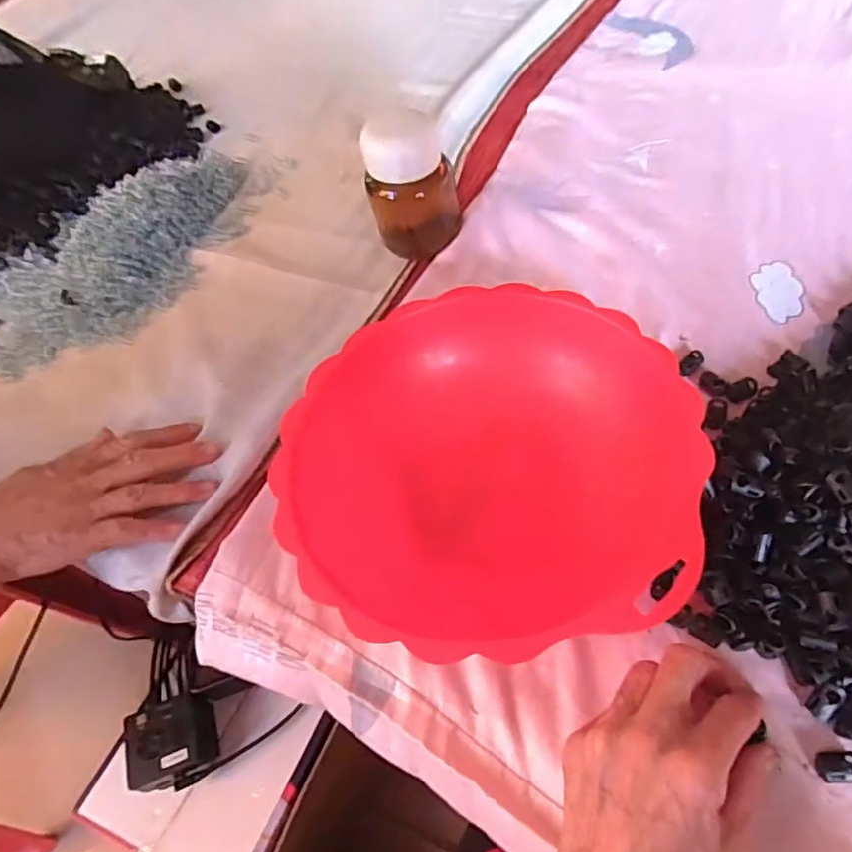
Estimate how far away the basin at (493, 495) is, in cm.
35.1
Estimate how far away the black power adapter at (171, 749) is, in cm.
61.2
